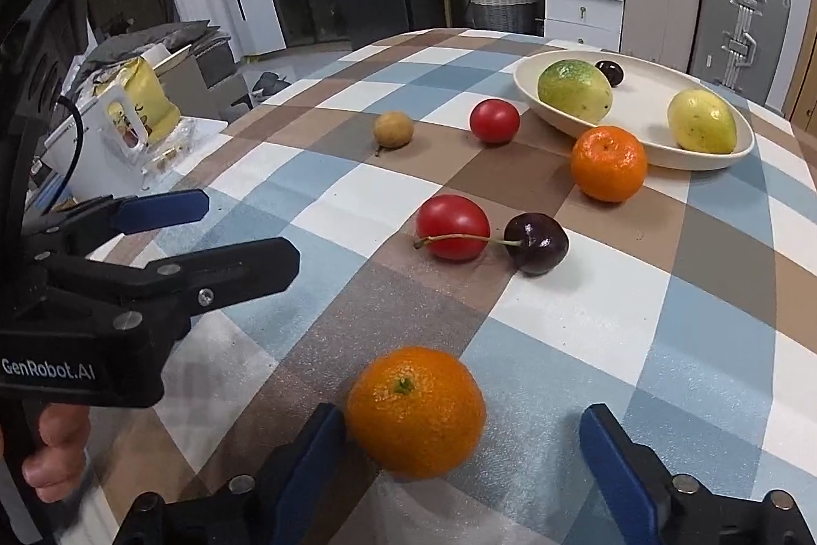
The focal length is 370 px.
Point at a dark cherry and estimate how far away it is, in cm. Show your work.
Pixel: (545, 243)
Opposite edges: (522, 213), (550, 269)
Size in pixels = sqrt((550 - 522)**2 + (269 - 213)**2) = 63 px
Actual size ~ 2.6 cm
Distance from the camera = focal length * actual size / size in pixels = 370 * 2.6 / 63 = 15.3 cm
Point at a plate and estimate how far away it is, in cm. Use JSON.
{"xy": [642, 98], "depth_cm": 25.8}
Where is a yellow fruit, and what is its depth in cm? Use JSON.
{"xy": [391, 129], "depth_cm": 21.2}
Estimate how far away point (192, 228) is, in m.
0.209
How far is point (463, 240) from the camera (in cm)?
14.9
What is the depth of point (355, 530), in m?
0.107
